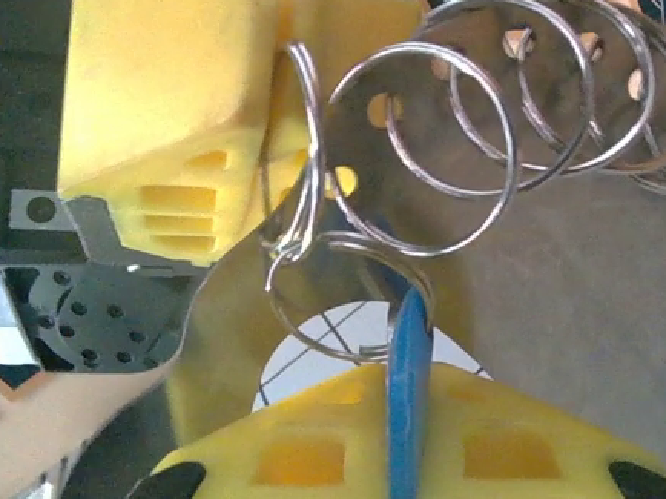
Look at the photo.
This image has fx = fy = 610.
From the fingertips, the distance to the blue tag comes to 1.3 inches.
